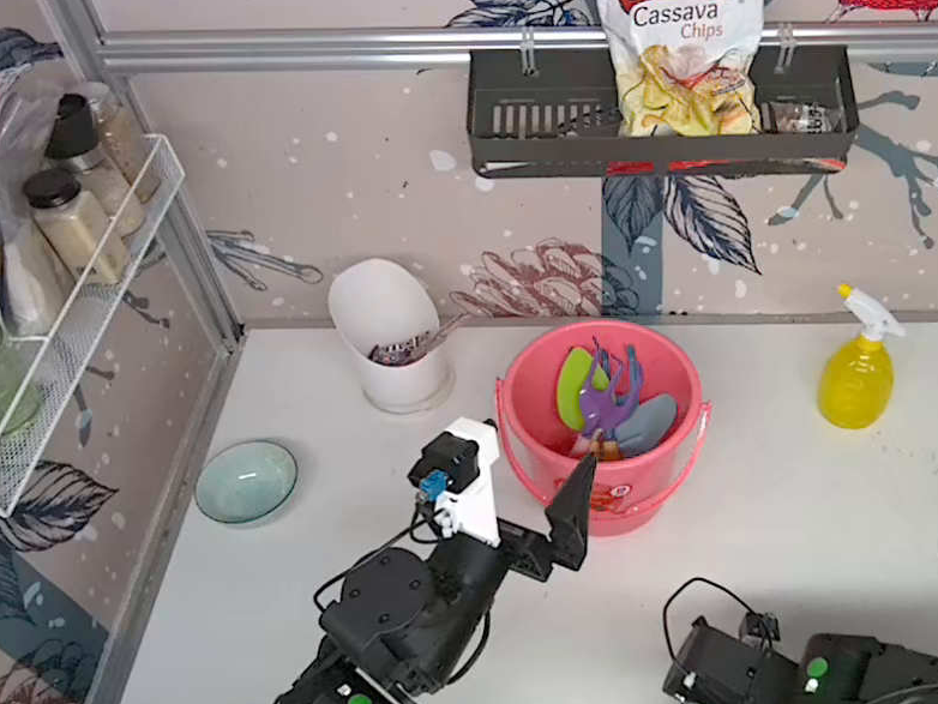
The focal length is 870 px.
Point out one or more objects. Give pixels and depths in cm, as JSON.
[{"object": "purple toy rake pink handle", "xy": [614, 384], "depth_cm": 97.9}, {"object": "green toy shovel yellow handle", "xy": [569, 384], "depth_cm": 99.8}]
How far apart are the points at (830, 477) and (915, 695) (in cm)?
56.4
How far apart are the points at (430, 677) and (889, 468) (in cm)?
69.5
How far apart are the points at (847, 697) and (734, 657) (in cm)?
9.8
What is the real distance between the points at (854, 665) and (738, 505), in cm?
44.1
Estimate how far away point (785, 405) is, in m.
1.136
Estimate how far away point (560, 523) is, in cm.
62.7
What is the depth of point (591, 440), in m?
0.990
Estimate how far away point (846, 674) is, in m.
0.602
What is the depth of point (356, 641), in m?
0.529
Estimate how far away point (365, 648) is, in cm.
52.5
